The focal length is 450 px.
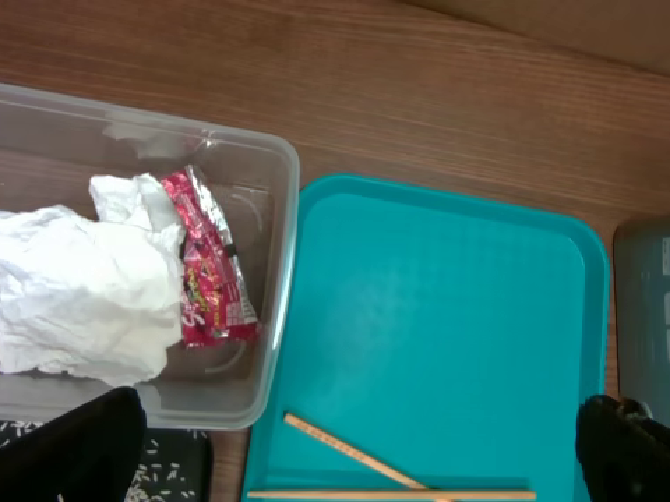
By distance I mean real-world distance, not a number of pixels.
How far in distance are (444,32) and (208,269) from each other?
32.1cm

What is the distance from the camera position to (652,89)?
0.47m

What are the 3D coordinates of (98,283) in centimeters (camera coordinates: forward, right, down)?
(34.3, -17.4, 2.4)

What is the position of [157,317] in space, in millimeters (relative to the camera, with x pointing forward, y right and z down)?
(345, -132, 49)

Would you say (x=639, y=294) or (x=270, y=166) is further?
(x=639, y=294)

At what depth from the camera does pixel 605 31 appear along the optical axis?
42.5cm

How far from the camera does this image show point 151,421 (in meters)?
0.27

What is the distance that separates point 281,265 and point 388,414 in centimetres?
17.4

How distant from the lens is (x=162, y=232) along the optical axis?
33.9 cm

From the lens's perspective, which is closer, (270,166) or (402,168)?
(270,166)

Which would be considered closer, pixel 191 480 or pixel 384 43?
pixel 191 480

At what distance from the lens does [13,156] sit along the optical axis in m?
0.37

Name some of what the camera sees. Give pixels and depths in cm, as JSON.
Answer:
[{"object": "napkin", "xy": [62, 285], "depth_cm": 34.1}, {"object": "red wrapper", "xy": [207, 265], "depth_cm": 35.6}]

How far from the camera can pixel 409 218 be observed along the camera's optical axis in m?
0.41

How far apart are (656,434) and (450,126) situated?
0.39m

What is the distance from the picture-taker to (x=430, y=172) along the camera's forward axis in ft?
1.37

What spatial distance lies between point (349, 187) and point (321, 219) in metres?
0.04

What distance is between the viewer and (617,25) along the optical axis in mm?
415
